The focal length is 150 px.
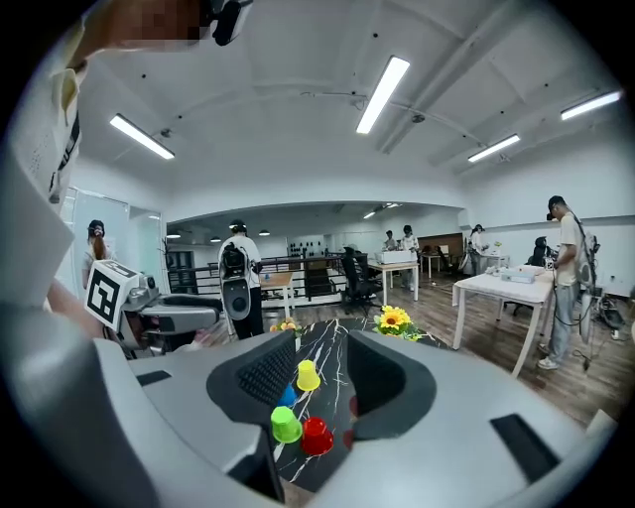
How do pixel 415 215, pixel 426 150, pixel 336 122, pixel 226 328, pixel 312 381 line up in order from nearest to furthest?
pixel 312 381, pixel 226 328, pixel 336 122, pixel 426 150, pixel 415 215

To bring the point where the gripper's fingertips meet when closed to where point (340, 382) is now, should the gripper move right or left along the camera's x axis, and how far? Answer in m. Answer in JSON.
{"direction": "right", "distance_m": 0.075}

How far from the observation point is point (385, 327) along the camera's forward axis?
502mm

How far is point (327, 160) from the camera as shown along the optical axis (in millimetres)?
3035

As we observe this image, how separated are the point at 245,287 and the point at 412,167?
466.6 centimetres

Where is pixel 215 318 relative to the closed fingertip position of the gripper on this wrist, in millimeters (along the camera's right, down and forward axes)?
(-133, 30, 62)

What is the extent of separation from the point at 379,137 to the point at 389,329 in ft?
13.35

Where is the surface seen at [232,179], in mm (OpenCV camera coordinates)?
(-1912, -1705, 2775)

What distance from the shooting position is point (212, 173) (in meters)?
2.69

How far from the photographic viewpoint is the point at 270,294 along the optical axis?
3508mm

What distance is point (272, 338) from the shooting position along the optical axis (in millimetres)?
82

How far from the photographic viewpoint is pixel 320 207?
5.06 metres

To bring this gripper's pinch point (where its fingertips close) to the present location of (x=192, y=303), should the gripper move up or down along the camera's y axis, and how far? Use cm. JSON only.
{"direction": "down", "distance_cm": 2.6}

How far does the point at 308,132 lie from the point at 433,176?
3.59 metres

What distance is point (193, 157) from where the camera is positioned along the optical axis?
8.405 feet

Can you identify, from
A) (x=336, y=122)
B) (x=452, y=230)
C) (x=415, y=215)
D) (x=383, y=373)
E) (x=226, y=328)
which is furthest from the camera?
(x=415, y=215)

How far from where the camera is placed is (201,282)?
3259 millimetres

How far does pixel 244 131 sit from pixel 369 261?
4166mm

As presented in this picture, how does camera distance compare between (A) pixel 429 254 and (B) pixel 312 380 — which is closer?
(B) pixel 312 380

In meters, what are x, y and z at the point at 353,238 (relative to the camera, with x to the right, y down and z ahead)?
(1.197, -0.663, 5.261)

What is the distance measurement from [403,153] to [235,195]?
4317 mm

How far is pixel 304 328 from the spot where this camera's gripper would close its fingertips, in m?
0.78

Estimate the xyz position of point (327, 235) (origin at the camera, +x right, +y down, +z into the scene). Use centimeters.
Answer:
(26.2, -74.0, 510.8)

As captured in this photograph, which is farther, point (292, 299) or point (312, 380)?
point (292, 299)

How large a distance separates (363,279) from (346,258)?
79.9 centimetres

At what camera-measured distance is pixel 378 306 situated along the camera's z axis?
2637mm

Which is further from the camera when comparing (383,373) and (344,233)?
(344,233)
